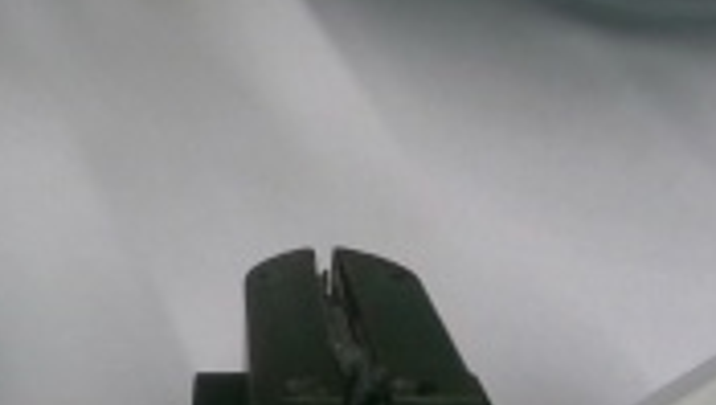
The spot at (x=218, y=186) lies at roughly 18 cm from the camera.
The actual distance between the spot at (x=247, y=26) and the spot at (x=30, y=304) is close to 8 cm.
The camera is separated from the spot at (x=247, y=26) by 20 cm.
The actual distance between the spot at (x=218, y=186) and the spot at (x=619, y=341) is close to 8 cm.
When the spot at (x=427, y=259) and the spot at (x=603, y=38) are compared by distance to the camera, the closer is the spot at (x=427, y=259).
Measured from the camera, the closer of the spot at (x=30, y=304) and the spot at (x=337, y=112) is the spot at (x=30, y=304).
